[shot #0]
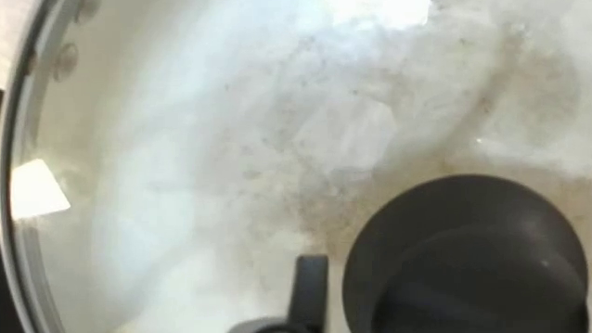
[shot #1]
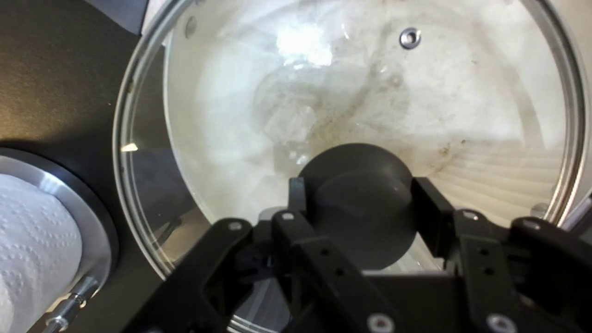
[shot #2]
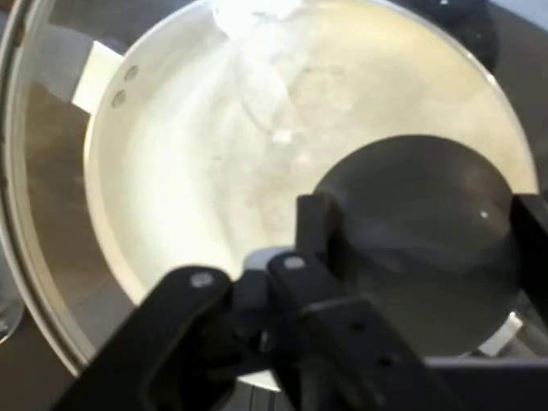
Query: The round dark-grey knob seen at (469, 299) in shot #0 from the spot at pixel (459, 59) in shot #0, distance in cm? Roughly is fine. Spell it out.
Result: eight centimetres
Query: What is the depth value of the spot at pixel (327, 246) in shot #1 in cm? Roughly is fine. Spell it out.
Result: ten centimetres
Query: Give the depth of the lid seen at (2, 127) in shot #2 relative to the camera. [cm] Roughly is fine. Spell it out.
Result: twenty centimetres
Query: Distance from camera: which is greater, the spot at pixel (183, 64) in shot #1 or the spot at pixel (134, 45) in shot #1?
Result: the spot at pixel (134, 45) in shot #1
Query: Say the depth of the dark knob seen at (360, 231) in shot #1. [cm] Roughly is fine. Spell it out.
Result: fifteen centimetres
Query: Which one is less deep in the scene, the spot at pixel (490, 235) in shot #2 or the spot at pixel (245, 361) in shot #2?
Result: the spot at pixel (245, 361) in shot #2
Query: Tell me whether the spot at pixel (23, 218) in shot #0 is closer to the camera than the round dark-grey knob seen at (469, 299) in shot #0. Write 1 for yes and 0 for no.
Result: 0
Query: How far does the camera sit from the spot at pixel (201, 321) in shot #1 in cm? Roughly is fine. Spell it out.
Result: eight centimetres
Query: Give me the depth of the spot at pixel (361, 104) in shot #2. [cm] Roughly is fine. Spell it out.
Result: nineteen centimetres
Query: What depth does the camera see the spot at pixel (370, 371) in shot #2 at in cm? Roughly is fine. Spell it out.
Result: nine centimetres
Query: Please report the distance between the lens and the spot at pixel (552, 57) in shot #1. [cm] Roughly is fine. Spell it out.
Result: eighteen centimetres
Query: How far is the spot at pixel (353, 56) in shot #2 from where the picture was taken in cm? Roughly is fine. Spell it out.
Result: nineteen centimetres
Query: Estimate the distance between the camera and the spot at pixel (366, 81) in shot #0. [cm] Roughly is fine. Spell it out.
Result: twenty-one centimetres
